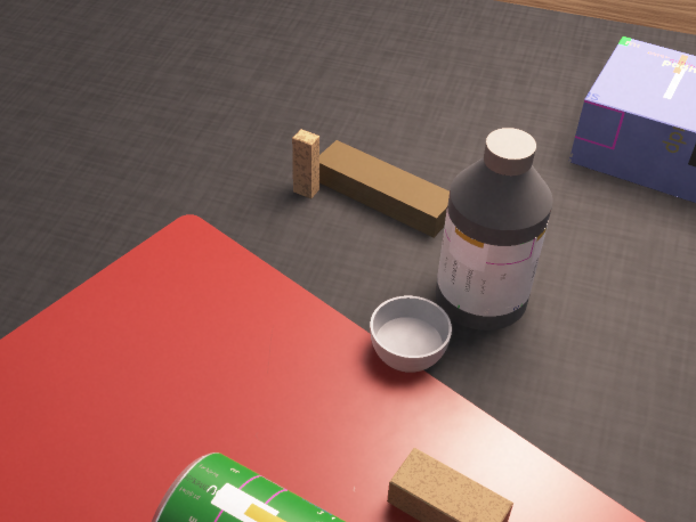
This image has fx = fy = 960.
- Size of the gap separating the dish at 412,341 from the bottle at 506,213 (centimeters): 1.4
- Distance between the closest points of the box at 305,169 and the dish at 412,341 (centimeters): 13.7
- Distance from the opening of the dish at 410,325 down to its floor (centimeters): 1.7
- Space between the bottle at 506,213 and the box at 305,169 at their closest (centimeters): 12.6
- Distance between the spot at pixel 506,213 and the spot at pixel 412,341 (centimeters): 11.3
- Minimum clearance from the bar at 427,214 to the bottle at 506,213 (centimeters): 3.2
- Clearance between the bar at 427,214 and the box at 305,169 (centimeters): 0.8
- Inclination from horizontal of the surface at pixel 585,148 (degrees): 90
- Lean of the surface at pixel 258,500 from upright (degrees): 73
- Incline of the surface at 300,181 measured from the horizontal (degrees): 90
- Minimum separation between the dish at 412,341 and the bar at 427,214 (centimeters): 8.3
